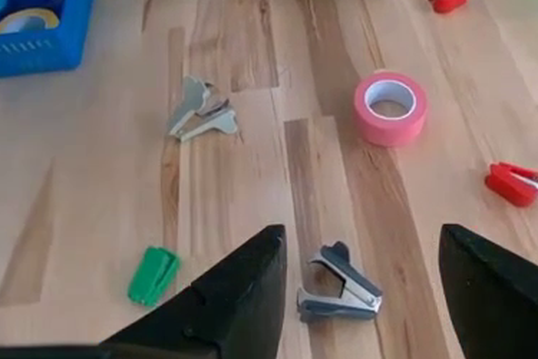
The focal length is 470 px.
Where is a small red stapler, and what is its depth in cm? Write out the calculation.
Pixel: (515, 181)
Opposite edges: (510, 203), (521, 167)
Span in the image = sqrt((521 - 510)**2 + (203 - 167)**2) = 38 px
Physical span ~ 2.9 cm
Depth = focal length * physical span / span in the image = 470 * 2.9 / 38 = 35.9 cm
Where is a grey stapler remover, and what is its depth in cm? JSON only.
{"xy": [352, 308], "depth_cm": 30.3}
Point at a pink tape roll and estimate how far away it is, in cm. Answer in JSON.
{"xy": [390, 105], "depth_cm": 41.2}
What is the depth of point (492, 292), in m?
0.08
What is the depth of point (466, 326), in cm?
9.1
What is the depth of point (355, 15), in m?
0.48
